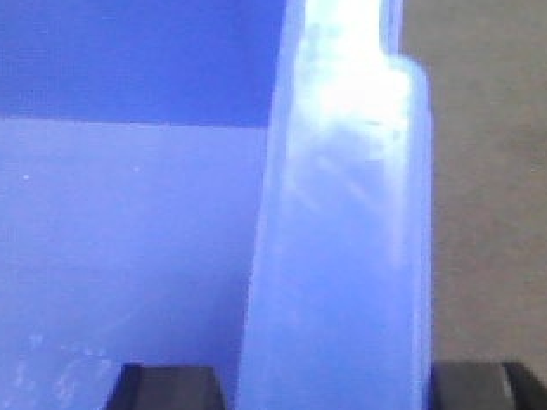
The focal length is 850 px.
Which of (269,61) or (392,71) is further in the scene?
(269,61)

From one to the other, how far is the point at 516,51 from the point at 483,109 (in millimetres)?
63

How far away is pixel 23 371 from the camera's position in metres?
0.288

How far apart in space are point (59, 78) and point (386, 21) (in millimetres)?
204

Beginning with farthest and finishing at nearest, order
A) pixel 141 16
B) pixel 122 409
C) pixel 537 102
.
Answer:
pixel 537 102, pixel 141 16, pixel 122 409

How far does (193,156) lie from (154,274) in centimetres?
5.0

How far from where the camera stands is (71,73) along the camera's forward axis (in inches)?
12.19

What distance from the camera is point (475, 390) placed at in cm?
10.3

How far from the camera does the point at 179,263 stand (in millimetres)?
306

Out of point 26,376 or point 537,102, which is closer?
point 26,376

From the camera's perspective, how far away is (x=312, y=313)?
109mm

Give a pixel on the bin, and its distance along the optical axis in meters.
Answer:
(16, 249), 0.311 meters

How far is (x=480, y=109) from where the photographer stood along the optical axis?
1.826 feet

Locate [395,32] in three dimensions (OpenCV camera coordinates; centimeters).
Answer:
(2.0, -2.8, 13.6)

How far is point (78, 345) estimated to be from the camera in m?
0.291

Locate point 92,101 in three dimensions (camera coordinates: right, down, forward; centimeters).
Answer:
(-6.8, -3.9, 32.4)

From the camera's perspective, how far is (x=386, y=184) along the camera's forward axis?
118mm

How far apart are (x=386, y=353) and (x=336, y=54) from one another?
0.046 m
